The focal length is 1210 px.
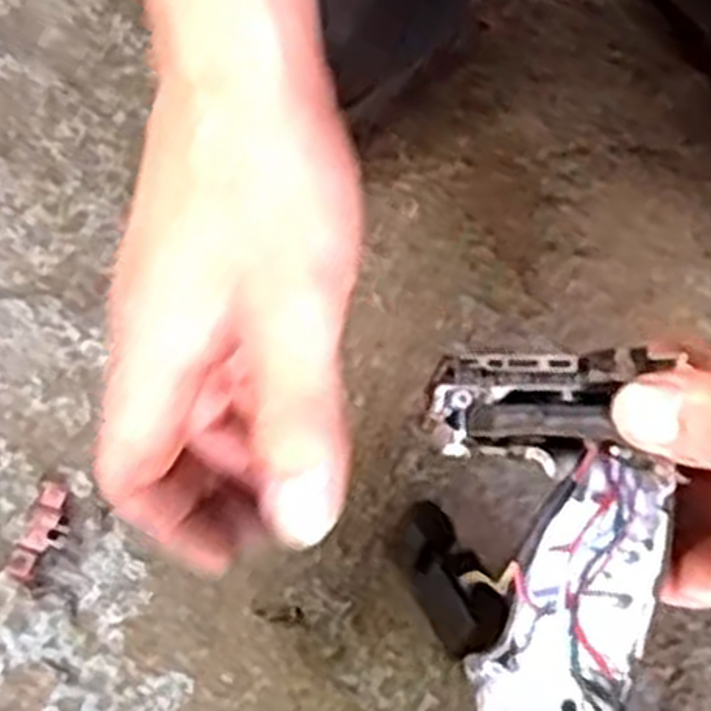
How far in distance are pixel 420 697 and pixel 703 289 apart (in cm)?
20.3

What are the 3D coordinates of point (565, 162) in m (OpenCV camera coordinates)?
(0.088, -0.081, 0.524)

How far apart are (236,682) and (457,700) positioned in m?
0.08

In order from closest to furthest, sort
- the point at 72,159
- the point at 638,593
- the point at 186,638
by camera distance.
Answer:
1. the point at 638,593
2. the point at 186,638
3. the point at 72,159

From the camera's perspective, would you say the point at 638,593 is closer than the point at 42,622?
Yes

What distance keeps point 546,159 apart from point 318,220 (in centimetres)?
22.8

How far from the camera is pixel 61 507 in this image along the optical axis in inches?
18.07

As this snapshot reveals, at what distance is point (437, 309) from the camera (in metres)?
0.49

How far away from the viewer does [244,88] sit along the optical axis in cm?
32.0

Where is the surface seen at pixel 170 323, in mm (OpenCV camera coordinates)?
(-51, -8, 331)

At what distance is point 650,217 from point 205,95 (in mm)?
249

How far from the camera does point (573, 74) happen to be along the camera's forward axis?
54.6 cm

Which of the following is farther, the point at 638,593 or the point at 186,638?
the point at 186,638

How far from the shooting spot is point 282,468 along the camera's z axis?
1.063 ft

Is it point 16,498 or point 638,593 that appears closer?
point 638,593

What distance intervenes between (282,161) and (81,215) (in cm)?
22.1

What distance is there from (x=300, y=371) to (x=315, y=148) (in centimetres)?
5.8

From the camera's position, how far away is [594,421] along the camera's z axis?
34.0 cm

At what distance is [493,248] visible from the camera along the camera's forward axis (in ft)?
1.65

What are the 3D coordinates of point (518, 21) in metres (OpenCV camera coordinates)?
(0.072, -0.148, 0.558)

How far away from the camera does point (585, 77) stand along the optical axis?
1.789 ft

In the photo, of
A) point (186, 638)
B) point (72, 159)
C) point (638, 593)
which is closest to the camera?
point (638, 593)

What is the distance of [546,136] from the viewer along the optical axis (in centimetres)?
52.9
